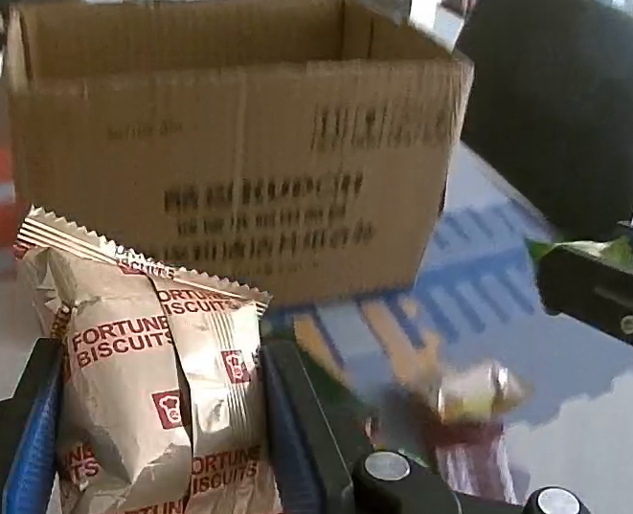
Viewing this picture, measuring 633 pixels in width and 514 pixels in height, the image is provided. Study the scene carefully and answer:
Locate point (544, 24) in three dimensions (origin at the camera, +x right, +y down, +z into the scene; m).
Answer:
(0.358, -0.328, 0.788)

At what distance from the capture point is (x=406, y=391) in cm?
31.6

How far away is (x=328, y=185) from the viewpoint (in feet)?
0.964

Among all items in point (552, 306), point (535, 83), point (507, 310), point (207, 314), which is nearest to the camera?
point (207, 314)

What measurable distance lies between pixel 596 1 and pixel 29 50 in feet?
2.498

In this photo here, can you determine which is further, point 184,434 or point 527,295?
point 527,295

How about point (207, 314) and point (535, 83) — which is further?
point (535, 83)

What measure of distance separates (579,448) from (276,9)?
13.02 inches

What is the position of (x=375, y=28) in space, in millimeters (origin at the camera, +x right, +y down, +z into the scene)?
(45, -148, 370)

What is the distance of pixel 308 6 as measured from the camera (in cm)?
37.7

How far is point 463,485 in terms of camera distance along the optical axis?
0.262 meters

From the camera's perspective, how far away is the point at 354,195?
0.306 m

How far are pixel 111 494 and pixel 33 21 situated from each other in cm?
31.8

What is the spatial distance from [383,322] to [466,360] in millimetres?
56

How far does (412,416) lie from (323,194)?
0.125 meters

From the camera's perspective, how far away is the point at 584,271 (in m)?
0.159

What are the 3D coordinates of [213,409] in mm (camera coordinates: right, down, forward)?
(-18, 28, 103)

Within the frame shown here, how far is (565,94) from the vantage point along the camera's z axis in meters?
0.766

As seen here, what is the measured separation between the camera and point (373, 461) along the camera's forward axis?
0.081m

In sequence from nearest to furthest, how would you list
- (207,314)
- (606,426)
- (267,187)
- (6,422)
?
(6,422), (207,314), (267,187), (606,426)

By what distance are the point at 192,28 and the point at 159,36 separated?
0.073 feet

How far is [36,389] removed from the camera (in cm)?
8.9

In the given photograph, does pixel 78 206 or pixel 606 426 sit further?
pixel 606 426
